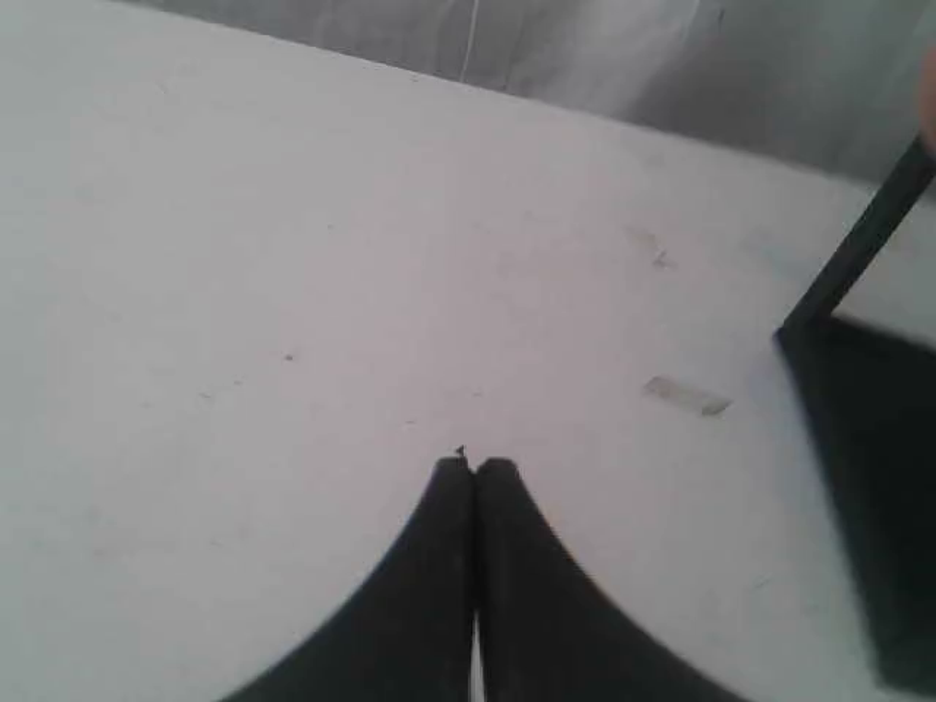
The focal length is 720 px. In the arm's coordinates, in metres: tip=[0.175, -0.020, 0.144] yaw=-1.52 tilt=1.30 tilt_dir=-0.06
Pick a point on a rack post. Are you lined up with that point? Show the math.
Rack post: pixel (863, 242)
Where the gripper would land, going straight down: below the image
Offset right in the image ≈ 0.262 m
Offset up in the image ≈ 0.290 m
Image right, in the arm's axes = (cos(yaw), sin(yaw)) = (cos(-1.52), sin(-1.52)) = (0.051, -0.999)
Image up, in the arm's axes = (-sin(yaw), cos(yaw)) = (0.999, 0.051)
Move = offset right · image right + offset up · image up = 0.262 · (0.051, -0.999) + 0.290 · (0.999, 0.051) = (0.303, -0.247) m
Goal = tip + move = (0.175, -0.020) + (0.303, -0.247) = (0.478, -0.267) m
Distance to move = √(0.303² + (-0.247)²) = 0.391 m
Lined up (within 0.02 m)? 0.391 ≥ 0.02, so no
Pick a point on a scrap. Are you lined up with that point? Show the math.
Scrap: pixel (688, 397)
Where the gripper would land, going straight down: below the image
Offset right in the image ≈ 0.188 m
Offset up in the image ≈ 0.229 m
Image right, in the arm's axes = (cos(yaw), sin(yaw)) = (cos(-1.52), sin(-1.52)) = (0.051, -0.999)
Image up, in the arm's axes = (-sin(yaw), cos(yaw)) = (0.999, 0.051)
Move = offset right · image right + offset up · image up = 0.188 · (0.051, -0.999) + 0.229 · (0.999, 0.051) = (0.238, -0.176) m
Goal = tip + move = (0.175, -0.020) + (0.238, -0.176) = (0.413, -0.196) m
Distance to move = √(0.238² + (-0.176)²) = 0.296 m
Lined up (within 0.02 m)? 0.296 ≥ 0.02, so no
